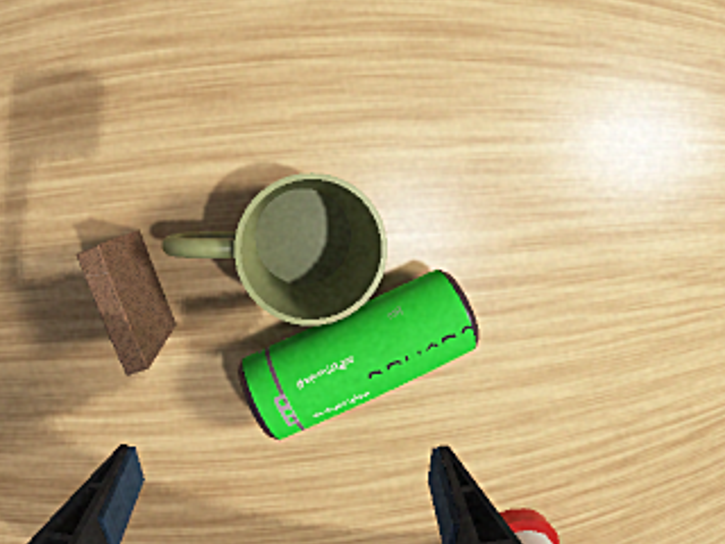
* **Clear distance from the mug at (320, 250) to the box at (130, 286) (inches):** 0.7
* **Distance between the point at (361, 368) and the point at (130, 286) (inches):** 5.0
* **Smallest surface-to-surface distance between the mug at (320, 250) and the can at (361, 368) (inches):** 0.5
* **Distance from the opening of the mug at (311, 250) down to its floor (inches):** 2.5
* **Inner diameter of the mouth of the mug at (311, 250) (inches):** 2.6
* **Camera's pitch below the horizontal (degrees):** 76
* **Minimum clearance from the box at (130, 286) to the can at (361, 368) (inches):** 1.7
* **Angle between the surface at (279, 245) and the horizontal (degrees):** 0
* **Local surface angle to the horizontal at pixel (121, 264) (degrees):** 90
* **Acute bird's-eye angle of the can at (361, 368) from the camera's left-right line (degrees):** 23
